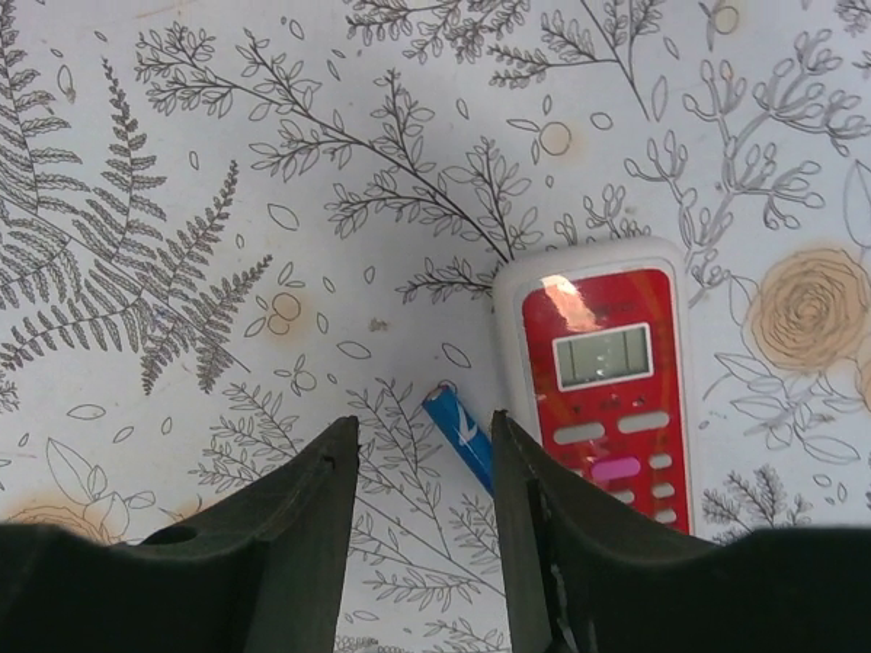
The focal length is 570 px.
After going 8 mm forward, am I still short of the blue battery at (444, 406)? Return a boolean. True
